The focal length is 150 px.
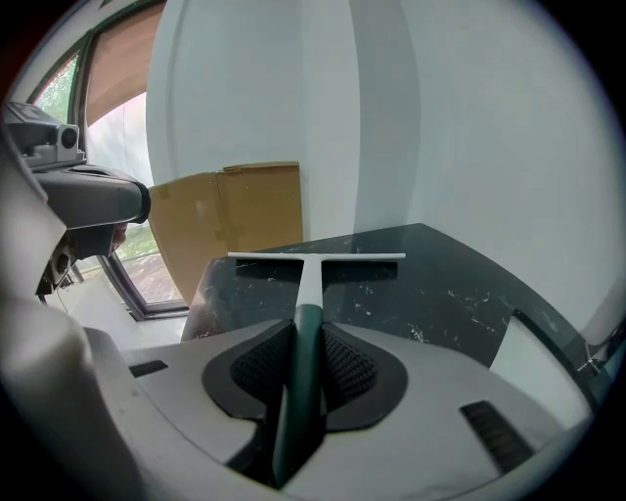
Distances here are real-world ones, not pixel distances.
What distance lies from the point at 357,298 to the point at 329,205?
341mm

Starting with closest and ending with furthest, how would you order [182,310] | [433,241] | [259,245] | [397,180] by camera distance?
[433,241] < [397,180] < [259,245] < [182,310]

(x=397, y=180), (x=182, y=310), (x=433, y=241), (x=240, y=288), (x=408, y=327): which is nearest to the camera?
(x=408, y=327)

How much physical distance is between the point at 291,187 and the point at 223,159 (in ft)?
0.909

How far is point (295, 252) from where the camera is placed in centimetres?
23.6

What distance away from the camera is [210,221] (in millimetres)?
485

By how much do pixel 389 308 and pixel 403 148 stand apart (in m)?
0.365

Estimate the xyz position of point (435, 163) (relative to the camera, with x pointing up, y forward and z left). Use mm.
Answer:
(209, 271, -298)

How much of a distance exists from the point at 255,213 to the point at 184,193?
27.8cm

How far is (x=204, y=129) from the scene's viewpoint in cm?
36.2

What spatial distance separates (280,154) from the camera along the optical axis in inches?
19.37

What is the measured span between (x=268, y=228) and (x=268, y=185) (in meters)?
0.168

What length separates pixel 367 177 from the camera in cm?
29.4

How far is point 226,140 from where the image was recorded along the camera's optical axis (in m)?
0.408

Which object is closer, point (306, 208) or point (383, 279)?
point (383, 279)

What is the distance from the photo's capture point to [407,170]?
31.8cm

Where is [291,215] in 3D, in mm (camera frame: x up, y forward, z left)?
(137, 591, 90)

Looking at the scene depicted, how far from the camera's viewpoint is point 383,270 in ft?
0.637

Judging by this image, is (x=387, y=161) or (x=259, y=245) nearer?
(x=387, y=161)

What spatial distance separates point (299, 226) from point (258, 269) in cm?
44.6

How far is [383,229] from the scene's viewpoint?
313 mm

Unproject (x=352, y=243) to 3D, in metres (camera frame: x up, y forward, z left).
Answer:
(0.011, 0.262, -0.070)

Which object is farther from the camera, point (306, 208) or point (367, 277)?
point (306, 208)
